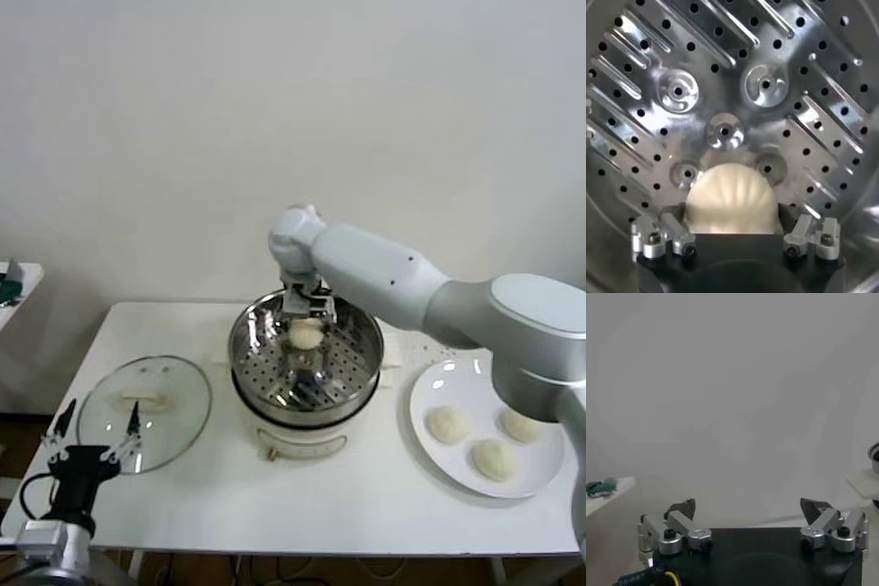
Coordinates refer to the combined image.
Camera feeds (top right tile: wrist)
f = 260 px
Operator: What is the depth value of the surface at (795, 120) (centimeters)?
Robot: That's 22.4 cm.
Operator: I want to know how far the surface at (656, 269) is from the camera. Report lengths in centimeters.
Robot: It's about 13.2 cm away.
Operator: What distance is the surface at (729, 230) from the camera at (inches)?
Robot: Depth: 8.7 in.
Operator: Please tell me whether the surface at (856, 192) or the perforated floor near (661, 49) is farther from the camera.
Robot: That's the surface at (856, 192).
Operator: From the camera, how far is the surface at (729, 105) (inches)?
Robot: Maybe 8.6 in.
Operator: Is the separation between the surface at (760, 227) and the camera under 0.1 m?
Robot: No
